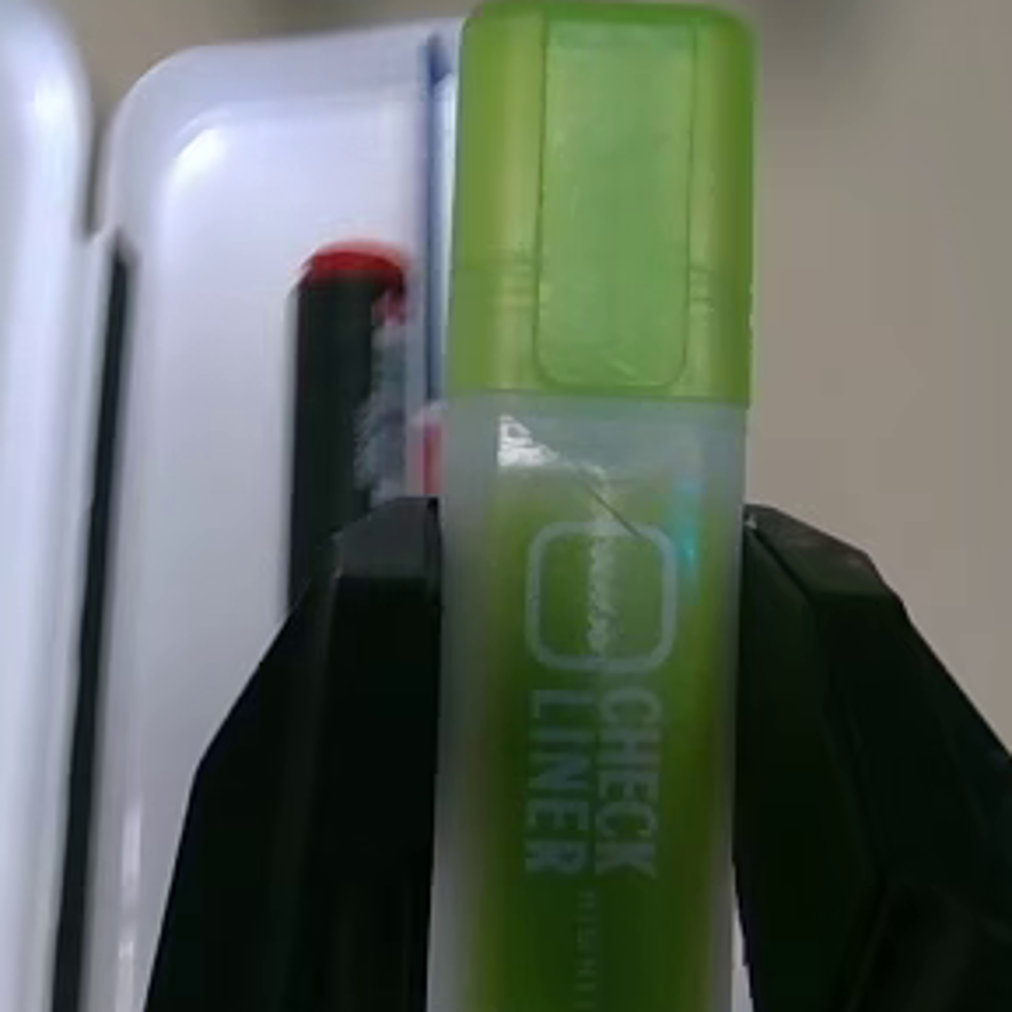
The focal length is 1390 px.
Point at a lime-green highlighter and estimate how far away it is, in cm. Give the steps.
Pixel: (586, 498)
Endpoints: (443, 542), (741, 551)
Size in the image = √((741 - 443)² + (551 - 542)²) = 298 px
Actual size ≈ 2.3 cm
Distance = focal length × actual size / size in the image = 1390 × 2.3 / 298 = 10.7 cm
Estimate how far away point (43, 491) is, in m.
0.192
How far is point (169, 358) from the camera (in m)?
0.207
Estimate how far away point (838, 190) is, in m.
0.201
